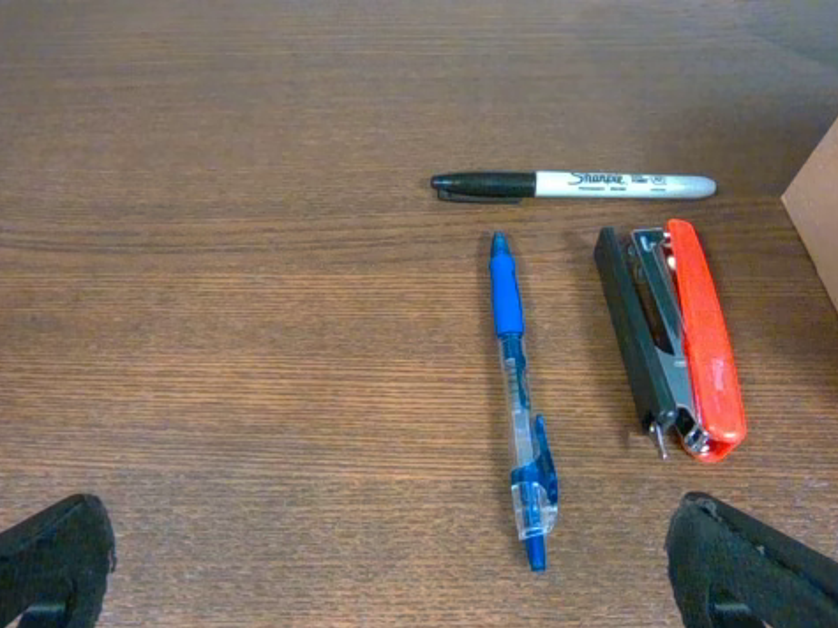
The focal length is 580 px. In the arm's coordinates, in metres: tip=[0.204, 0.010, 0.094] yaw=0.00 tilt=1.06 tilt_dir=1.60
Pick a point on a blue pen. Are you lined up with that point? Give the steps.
Blue pen: pixel (533, 470)
Going straight down, the gripper lands at: (408, 614)
Gap right in the image ~ 0.044 m
Gap up in the image ~ 0.044 m
Image right, in the arm's axes = (cos(yaw), sin(yaw)) = (cos(0.00), sin(0.00)) = (1.000, 0.000)
Image up, in the arm's axes = (-sin(yaw), cos(yaw)) = (0.000, 1.000)
Move = gap right * image right + gap up * image up = 0.044 * (1.000, 0.000) + 0.044 * (0.000, 1.000) = (0.044, 0.044) m
New position = tip + move = (0.204, 0.010) + (0.044, 0.044) = (0.248, 0.054) m
Length of the move = sqrt(0.044**2 + 0.044**2) = 0.062 m
Lined up (within 0.02 m)? 0.062 >= 0.02, so no
